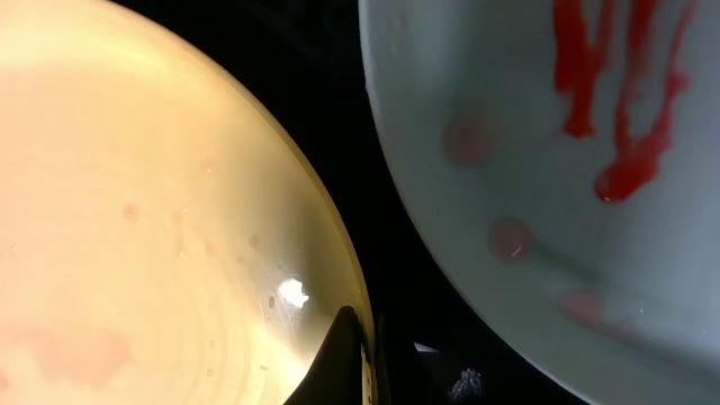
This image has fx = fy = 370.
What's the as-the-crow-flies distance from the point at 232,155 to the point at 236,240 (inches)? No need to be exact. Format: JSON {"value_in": 1}
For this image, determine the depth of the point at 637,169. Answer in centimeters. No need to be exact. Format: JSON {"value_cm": 8}
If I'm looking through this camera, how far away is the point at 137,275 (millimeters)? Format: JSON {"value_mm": 109}
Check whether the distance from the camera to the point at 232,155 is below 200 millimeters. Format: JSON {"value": true}
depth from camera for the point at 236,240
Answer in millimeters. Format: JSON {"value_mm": 101}
